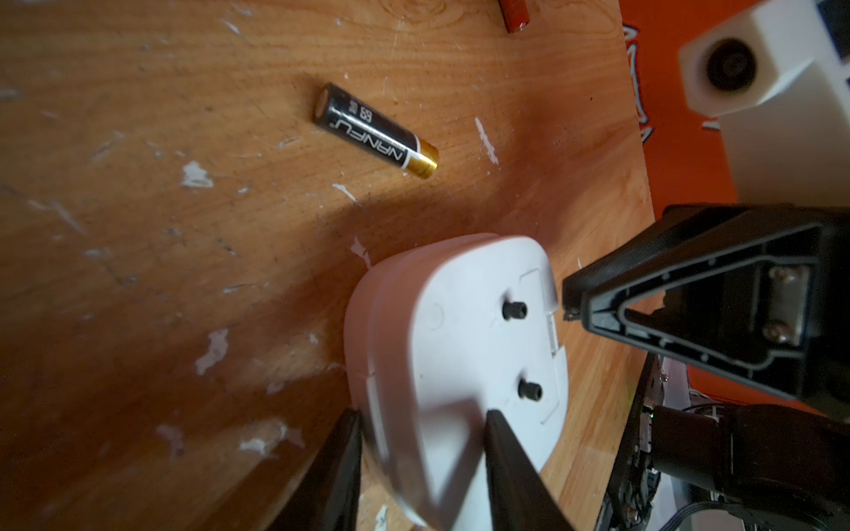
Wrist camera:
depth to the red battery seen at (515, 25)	0.190 metres
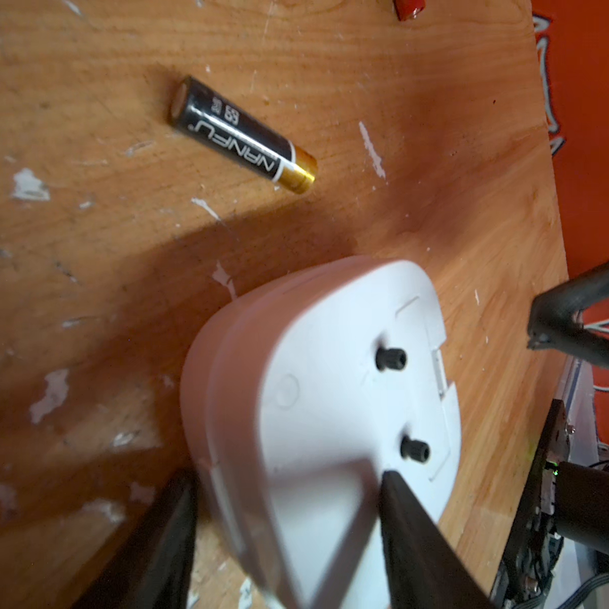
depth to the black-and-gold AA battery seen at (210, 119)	0.094 metres
